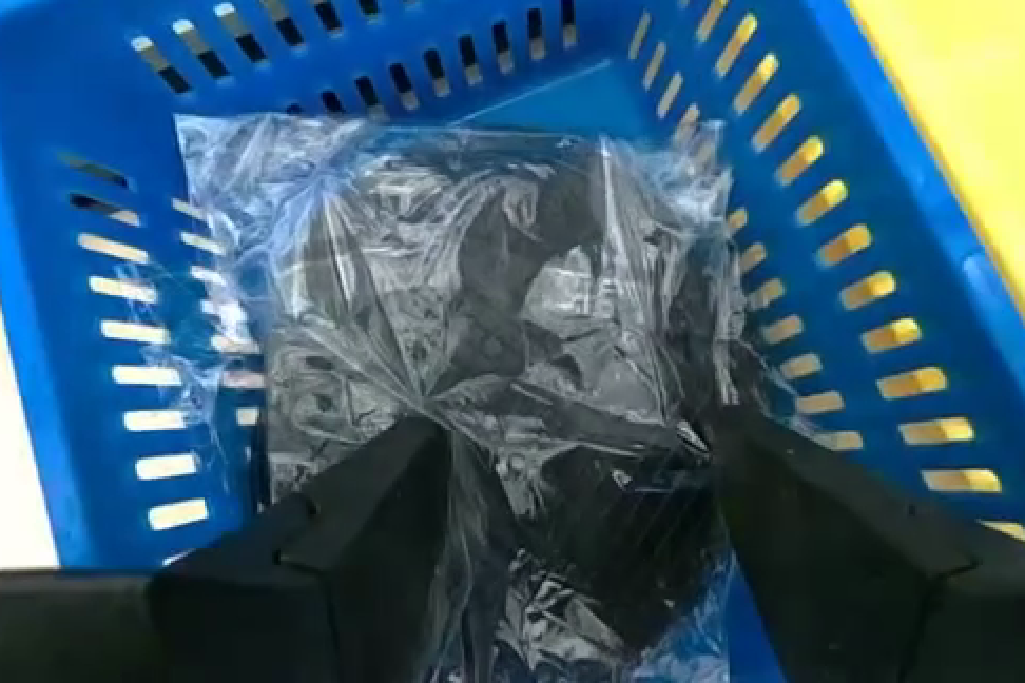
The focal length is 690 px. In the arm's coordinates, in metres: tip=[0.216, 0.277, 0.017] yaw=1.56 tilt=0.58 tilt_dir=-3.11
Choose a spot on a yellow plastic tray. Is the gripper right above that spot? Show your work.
Yellow plastic tray: at (1021, 17)
Spot straight below the gripper: (577, 429)
Error right in the image ≈ 0.097 m
Error up in the image ≈ 0.086 m
Image right, in the arm's axes = (cos(yaw), sin(yaw)) = (cos(1.56), sin(1.56)) = (0.011, 1.000)
Image up, in the arm's axes = (-sin(yaw), cos(yaw)) = (-1.000, 0.011)
Move = error right * image right + error up * image up = 0.097 * (0.011, 1.000) + 0.086 * (-1.000, 0.011) = (-0.085, 0.098) m
Goal = tip + move = (0.216, 0.277) + (-0.085, 0.098) = (0.131, 0.375) m
Length of the move = sqrt((-0.085)^2 + 0.098^2) = 0.130 m
Lined up (within 0.02 m)? 0.130 >= 0.02, so no
